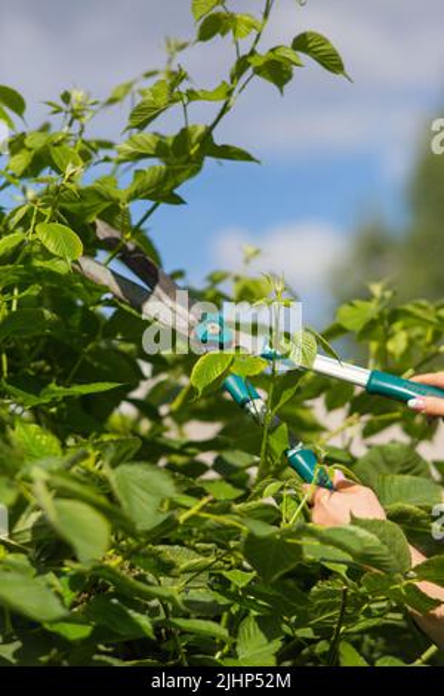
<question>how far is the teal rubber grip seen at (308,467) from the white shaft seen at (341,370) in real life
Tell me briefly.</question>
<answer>~0.20 m</answer>
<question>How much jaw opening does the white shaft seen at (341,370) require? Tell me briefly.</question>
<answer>Looks like 0.02 m.</answer>
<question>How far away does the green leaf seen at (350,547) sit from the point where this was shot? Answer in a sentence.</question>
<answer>It's about 1.46 m away.</answer>
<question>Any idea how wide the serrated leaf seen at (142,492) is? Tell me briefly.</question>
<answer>0.06 m, roughly.</answer>
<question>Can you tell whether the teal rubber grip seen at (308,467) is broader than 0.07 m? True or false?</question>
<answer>false</answer>
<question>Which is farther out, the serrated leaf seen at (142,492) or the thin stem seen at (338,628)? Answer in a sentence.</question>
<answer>I think the thin stem.</answer>
